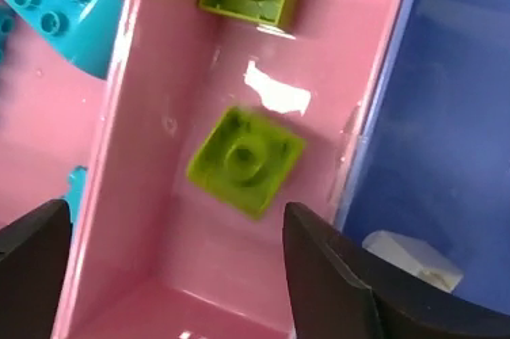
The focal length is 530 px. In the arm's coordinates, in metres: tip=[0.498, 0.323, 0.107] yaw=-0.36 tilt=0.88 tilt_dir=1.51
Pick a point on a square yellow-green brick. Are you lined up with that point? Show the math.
Square yellow-green brick: pixel (247, 155)
Spot straight below the gripper: (230, 190)
Gap right in the picture ~ 0.005 m
Gap up in the picture ~ 0.013 m
Picture right, in the arm's axes = (cos(yaw), sin(yaw)) = (cos(-0.36), sin(-0.36)) = (0.936, -0.352)
Picture up, in the arm's axes = (-sin(yaw), cos(yaw)) = (0.352, 0.936)
Move = gap right * picture right + gap up * picture up = 0.005 * (0.936, -0.352) + 0.013 * (0.352, 0.936) = (0.009, 0.010) m
New position = tip + move = (0.498, 0.323) + (0.009, 0.010) = (0.507, 0.333) m
Length of the move = sqrt(0.009**2 + 0.010**2) = 0.013 m
Lined up (within 0.02 m)? 0.013 < 0.02, so yes
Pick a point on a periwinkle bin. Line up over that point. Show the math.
Periwinkle bin: pixel (486, 162)
Spot straight below the gripper: (230, 190)
Gap right in the picture ~ 0.089 m
Gap up in the picture ~ 0.010 m
Picture right, in the arm's axes = (cos(yaw), sin(yaw)) = (cos(-0.36), sin(-0.36)) = (0.936, -0.352)
Picture up, in the arm's axes = (-sin(yaw), cos(yaw)) = (0.352, 0.936)
Move = gap right * picture right + gap up * picture up = 0.089 * (0.936, -0.352) + 0.010 * (0.352, 0.936) = (0.087, -0.022) m
New position = tip + move = (0.498, 0.323) + (0.087, -0.022) = (0.585, 0.301) m
Length of the move = sqrt(0.087**2 + (-0.022)**2) = 0.090 m
Lined up before moving (within 0.02 m)? 0.090 >= 0.02, so no
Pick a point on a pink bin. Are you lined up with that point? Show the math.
Pink bin: pixel (175, 315)
Spot straight below the gripper: (230, 190)
Gap right in the picture ~ -0.026 m
Gap up in the picture ~ -0.055 m
Picture right, in the arm's axes = (cos(yaw), sin(yaw)) = (cos(-0.36), sin(-0.36)) = (0.936, -0.352)
Picture up, in the arm's axes = (-sin(yaw), cos(yaw)) = (0.352, 0.936)
Move = gap right * picture right + gap up * picture up = -0.026 * (0.936, -0.352) + (-0.055) * (0.352, 0.936) = (-0.044, -0.042) m
New position = tip + move = (0.498, 0.323) + (-0.044, -0.042) = (0.454, 0.281) m
Length of the move = sqrt((-0.044)**2 + (-0.042)**2) = 0.061 m
Lined up (within 0.02 m)? 0.061 >= 0.02, so no
